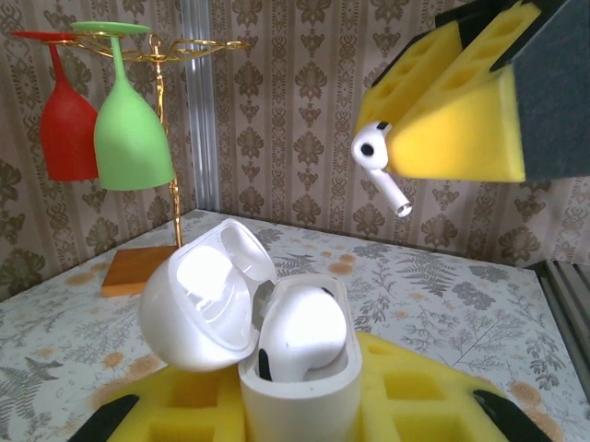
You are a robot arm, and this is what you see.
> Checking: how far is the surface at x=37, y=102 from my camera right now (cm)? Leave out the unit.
51.0
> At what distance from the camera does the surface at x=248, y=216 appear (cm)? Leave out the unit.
87.9
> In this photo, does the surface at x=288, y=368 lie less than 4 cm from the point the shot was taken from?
no
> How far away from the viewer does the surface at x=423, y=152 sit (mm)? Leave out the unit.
110
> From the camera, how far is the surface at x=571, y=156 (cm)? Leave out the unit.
11.1
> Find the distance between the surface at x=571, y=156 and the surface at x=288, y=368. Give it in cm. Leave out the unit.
11.1
